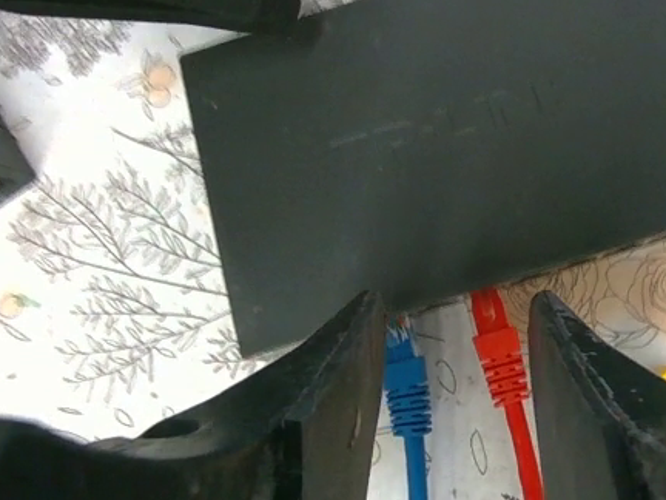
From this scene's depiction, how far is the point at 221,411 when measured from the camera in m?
0.087

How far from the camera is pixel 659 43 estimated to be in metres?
0.182

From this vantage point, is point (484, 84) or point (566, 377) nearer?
point (566, 377)

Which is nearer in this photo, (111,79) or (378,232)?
(378,232)

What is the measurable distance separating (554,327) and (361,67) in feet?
0.393

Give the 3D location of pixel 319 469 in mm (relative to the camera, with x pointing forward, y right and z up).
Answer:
(85, -1, -27)

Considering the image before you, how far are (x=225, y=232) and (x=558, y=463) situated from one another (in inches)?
5.16

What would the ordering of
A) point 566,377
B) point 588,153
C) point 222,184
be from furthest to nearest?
point 222,184, point 588,153, point 566,377

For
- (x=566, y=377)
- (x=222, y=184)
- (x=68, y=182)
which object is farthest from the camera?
(x=68, y=182)

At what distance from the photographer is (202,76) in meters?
0.218

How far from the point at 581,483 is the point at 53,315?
8.14 inches

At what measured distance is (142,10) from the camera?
0.174m

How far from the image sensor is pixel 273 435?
75 mm

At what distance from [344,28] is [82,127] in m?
0.106

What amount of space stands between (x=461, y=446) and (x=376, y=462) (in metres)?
0.027

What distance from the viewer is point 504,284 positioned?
18.7 centimetres

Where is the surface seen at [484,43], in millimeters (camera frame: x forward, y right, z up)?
(196, 46, 63)

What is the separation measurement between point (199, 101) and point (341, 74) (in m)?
0.045

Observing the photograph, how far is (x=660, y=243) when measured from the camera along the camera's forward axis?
0.644 ft

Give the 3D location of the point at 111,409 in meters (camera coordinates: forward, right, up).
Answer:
(0.234, -0.070, -0.051)

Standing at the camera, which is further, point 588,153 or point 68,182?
point 68,182

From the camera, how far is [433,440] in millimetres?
205

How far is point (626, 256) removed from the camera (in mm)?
199
